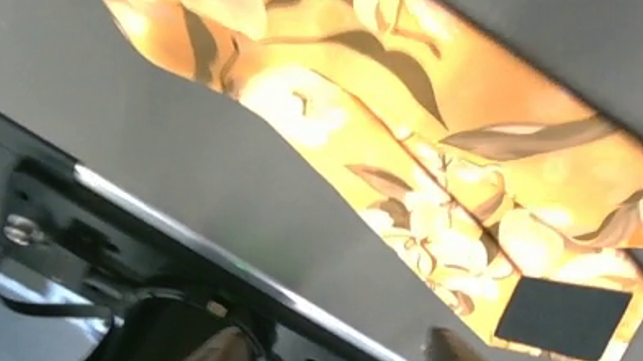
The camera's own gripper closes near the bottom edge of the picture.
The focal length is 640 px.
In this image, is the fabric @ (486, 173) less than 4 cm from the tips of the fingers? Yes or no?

No

